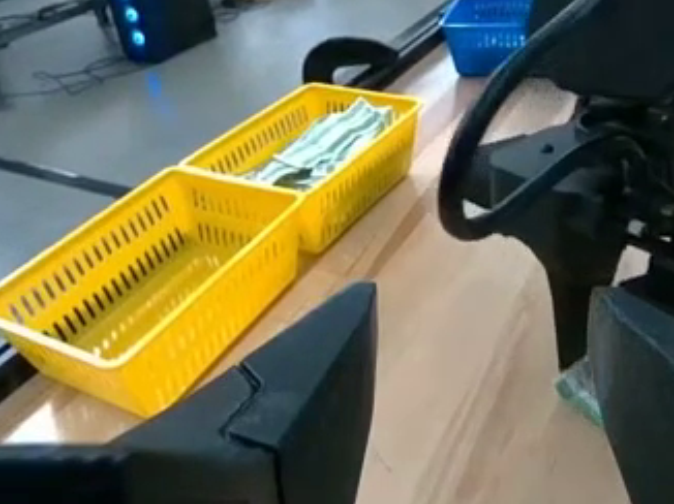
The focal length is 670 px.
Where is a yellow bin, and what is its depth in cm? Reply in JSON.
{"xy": [129, 306], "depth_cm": 41.7}
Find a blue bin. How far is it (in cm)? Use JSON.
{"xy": [482, 38], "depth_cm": 66.9}
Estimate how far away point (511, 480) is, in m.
0.294
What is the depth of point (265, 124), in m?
0.515
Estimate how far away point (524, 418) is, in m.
0.323
